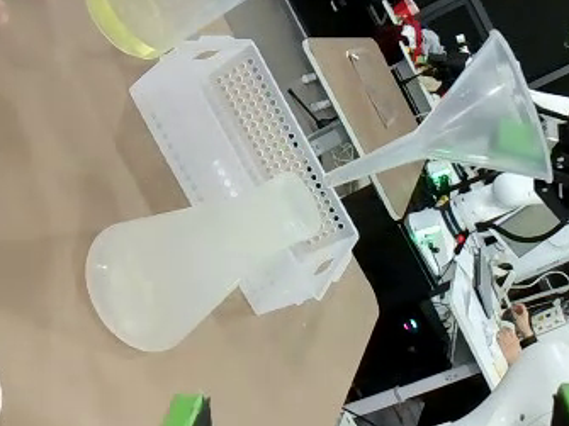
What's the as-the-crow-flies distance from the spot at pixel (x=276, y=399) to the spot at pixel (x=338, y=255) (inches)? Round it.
Straight line: 8 inches.
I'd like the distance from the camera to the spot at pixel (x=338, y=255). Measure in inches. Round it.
Estimated at 28 inches.
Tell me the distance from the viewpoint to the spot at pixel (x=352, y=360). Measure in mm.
Somewhere near 776 millimetres.
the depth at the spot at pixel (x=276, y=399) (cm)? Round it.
About 59 centimetres from the camera.
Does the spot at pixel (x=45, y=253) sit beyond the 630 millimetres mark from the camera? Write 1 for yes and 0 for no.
0
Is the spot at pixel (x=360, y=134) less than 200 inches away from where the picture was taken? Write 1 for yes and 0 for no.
1
